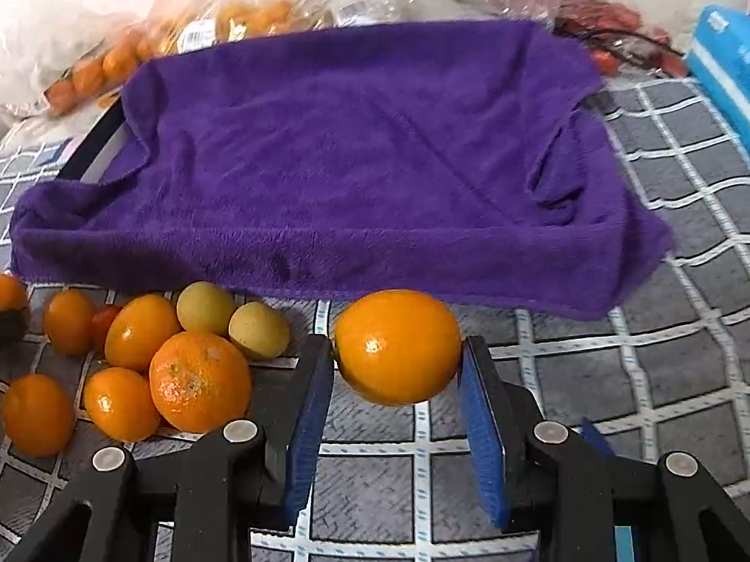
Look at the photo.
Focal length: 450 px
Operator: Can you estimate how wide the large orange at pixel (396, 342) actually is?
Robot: 3.1 cm
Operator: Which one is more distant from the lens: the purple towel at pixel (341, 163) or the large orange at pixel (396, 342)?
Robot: The purple towel
